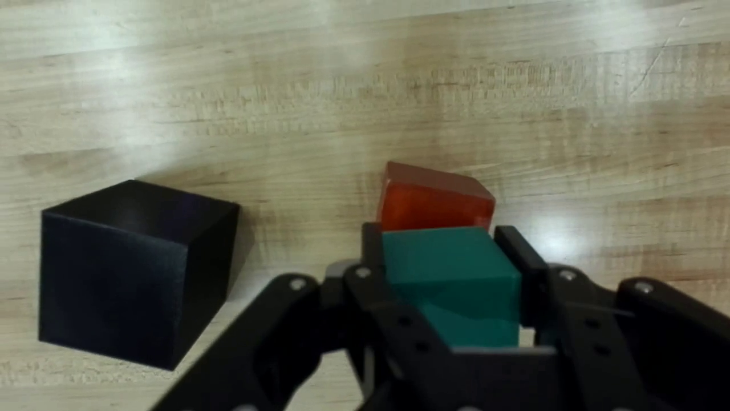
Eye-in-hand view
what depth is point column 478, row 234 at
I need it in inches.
6.5 inches.
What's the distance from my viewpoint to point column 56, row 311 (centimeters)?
19.3 centimeters.
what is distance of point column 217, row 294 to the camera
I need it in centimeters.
24.1 centimeters.
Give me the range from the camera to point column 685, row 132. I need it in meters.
0.220 meters.
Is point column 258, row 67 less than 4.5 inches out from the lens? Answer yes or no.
No.
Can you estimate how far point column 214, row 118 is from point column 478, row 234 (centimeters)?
16.0 centimeters.
